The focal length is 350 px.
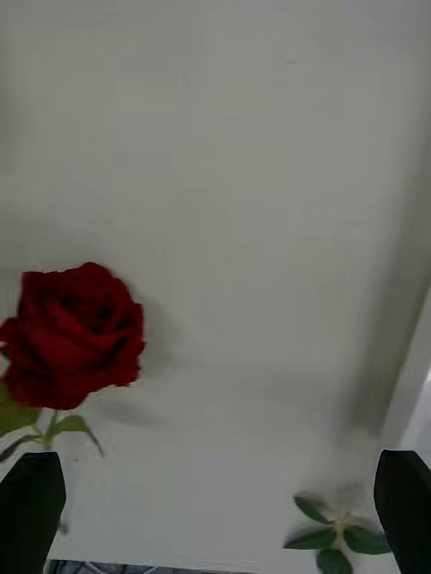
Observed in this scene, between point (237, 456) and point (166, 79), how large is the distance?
11.57 inches

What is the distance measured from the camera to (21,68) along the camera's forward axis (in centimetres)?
19.2

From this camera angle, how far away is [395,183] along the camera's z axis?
8.36 inches

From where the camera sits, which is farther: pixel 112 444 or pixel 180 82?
pixel 112 444

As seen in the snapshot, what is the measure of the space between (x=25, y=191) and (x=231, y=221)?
13.1 centimetres

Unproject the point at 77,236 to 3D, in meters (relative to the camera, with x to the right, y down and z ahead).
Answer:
(-0.087, -0.034, 0.231)

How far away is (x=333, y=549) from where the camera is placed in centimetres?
36.1

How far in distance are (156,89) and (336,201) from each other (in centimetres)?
12.4

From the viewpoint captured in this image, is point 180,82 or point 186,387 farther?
point 186,387

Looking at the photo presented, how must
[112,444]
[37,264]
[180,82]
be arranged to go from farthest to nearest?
[112,444] → [37,264] → [180,82]

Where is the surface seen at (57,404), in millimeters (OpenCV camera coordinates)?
(-92, 70, 210)

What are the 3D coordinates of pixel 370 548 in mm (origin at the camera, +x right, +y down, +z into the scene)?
(160, 262, 351)

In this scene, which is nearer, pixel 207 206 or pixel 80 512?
pixel 207 206

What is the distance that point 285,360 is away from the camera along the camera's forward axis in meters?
0.268

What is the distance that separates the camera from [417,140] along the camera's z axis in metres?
0.202

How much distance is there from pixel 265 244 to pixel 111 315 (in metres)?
0.109

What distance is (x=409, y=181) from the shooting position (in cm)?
21.2

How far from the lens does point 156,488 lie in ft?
1.089

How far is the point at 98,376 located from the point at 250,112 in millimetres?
178

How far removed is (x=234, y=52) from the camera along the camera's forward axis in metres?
0.187

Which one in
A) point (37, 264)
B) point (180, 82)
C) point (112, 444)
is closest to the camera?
point (180, 82)

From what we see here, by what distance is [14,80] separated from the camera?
0.195 meters

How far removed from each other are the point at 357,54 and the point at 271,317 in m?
0.164
